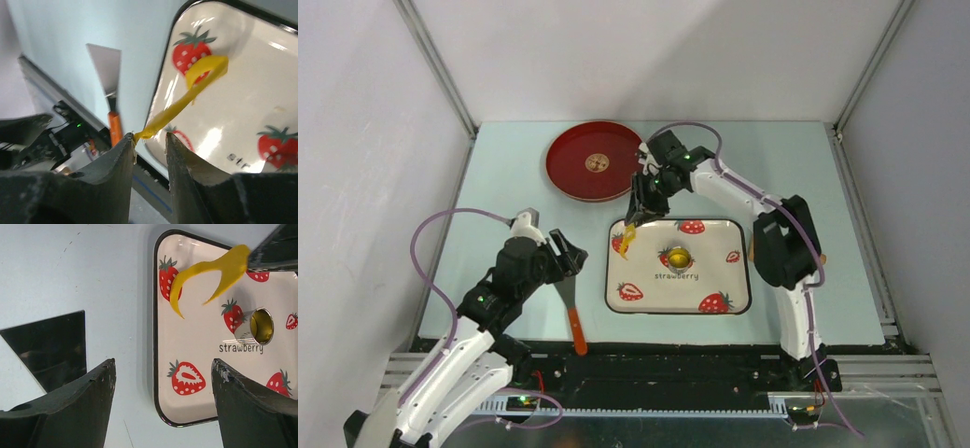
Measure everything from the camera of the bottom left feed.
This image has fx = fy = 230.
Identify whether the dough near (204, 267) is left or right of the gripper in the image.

That's right.

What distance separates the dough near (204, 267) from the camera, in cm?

Roughly 28.5 cm.

